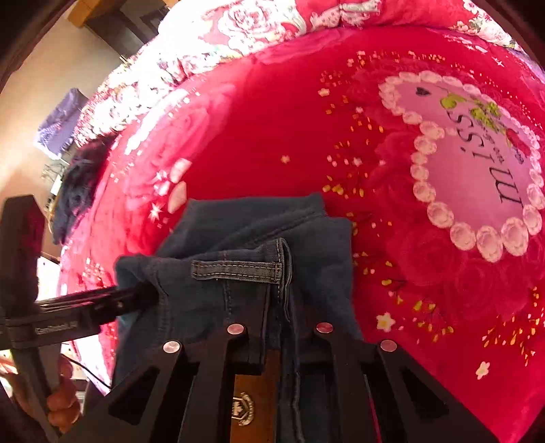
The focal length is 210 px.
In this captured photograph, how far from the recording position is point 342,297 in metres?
0.103

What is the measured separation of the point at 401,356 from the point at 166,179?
297mm

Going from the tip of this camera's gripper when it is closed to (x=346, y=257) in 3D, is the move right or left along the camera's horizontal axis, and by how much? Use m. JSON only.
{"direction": "right", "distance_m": 0.037}

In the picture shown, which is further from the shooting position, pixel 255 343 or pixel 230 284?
pixel 230 284

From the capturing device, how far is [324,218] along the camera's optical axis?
12.1 cm

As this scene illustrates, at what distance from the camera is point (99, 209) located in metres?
0.362

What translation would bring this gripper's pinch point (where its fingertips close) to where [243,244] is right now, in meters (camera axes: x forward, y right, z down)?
(0.003, -0.023, -0.030)

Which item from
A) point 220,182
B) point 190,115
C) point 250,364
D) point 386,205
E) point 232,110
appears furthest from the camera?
point 190,115

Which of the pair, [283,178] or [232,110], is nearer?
[283,178]

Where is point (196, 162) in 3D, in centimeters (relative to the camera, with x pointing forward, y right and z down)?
(22.8, -9.7, -8.7)

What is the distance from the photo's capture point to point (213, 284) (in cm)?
11.9

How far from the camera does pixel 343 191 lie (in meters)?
0.145

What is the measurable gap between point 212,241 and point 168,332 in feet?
0.241

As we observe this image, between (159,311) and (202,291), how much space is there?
1.68 inches

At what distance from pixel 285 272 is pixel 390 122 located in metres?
0.158

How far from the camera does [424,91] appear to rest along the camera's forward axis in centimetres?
14.3

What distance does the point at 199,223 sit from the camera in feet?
0.494

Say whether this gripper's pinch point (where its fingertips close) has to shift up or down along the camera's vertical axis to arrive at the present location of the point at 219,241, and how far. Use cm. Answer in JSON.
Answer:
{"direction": "up", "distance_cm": 3.2}

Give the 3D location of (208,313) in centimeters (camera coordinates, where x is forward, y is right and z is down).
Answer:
(11.9, -4.3, 4.8)

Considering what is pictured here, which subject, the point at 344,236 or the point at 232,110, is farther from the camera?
the point at 232,110

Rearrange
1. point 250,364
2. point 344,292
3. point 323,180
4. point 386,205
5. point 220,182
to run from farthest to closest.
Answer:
point 220,182 → point 323,180 → point 386,205 → point 344,292 → point 250,364

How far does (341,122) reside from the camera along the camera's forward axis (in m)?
0.167

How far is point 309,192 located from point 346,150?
0.049 m

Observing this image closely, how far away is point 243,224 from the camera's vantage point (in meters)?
0.141

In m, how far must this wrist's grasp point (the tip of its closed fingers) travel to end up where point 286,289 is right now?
0.024

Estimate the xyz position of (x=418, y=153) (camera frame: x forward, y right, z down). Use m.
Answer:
(0.129, 0.110, -0.064)

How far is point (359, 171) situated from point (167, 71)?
55.6 cm
